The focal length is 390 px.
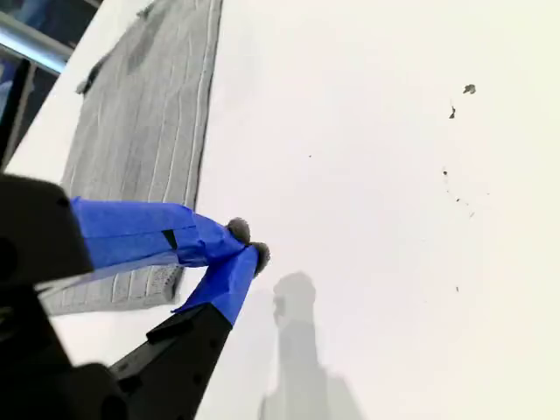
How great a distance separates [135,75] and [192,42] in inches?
4.49

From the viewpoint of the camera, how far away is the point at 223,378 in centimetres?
16.9

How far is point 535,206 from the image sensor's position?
10.6cm

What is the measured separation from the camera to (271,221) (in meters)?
0.180

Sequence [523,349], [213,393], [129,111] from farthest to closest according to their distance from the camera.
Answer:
[129,111] > [213,393] > [523,349]

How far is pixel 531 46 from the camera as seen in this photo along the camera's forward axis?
4.69 inches

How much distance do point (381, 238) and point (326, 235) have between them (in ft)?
0.081

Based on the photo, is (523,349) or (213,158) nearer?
(523,349)

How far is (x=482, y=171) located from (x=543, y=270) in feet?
0.109

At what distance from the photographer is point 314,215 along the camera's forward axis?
0.162m

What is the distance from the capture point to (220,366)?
17.4 centimetres

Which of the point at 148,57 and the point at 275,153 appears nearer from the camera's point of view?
the point at 275,153

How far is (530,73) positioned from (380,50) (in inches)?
2.49

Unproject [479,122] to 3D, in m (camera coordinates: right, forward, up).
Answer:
(0.061, 0.124, 0.027)

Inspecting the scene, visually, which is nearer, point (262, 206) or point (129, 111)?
point (262, 206)

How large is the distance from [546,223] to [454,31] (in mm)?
77

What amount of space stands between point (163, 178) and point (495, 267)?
221 millimetres

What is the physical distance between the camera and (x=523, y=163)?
0.111 meters

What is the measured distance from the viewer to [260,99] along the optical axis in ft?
0.719

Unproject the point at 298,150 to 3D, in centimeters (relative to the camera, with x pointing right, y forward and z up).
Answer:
(0.7, 18.2, 2.7)

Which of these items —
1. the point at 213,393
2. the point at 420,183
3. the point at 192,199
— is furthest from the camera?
the point at 192,199

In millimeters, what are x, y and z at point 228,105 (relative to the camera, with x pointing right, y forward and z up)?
(-33, 243, 64)

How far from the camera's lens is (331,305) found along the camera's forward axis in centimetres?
14.3
